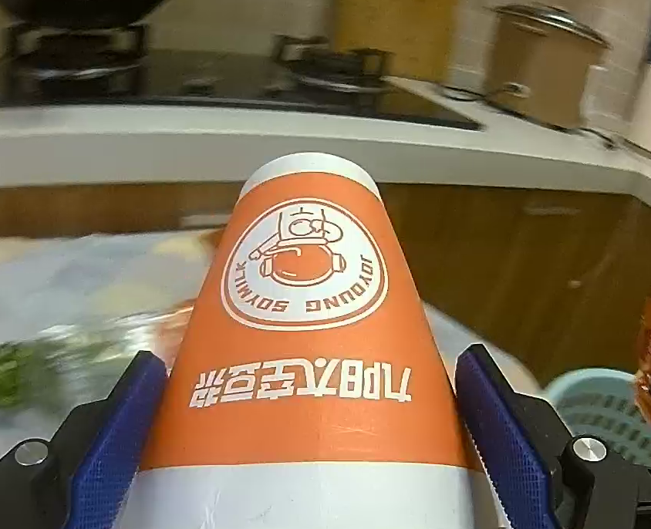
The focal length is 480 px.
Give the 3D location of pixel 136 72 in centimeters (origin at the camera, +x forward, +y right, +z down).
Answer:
(56.5, -25.4, -25.5)

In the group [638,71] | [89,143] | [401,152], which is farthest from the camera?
[638,71]

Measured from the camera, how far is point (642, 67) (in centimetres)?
118.7

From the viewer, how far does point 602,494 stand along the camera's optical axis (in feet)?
0.207

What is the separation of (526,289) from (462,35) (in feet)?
2.320

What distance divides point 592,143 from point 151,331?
944 mm

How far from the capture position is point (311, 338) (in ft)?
0.323

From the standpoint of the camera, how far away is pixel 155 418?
0.322 feet

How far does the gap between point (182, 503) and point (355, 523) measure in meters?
0.031

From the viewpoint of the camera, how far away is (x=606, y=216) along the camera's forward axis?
0.802 metres

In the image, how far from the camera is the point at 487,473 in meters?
0.092

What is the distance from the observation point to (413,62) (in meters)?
1.031

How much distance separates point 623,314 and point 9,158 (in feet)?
3.363

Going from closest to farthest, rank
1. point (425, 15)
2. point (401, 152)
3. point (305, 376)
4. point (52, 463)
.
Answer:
1. point (52, 463)
2. point (305, 376)
3. point (401, 152)
4. point (425, 15)

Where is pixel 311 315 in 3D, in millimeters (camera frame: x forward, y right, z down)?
(104, -3, 11)

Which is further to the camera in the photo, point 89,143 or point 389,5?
point 389,5

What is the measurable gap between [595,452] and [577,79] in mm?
979

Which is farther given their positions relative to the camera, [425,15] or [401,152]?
[425,15]

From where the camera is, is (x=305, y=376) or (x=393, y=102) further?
(x=393, y=102)

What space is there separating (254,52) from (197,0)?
0.174m

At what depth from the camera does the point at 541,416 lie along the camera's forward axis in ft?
0.279

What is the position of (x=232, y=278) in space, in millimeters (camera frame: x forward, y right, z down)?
(120, -24, 4)

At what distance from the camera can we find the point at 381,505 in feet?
0.240
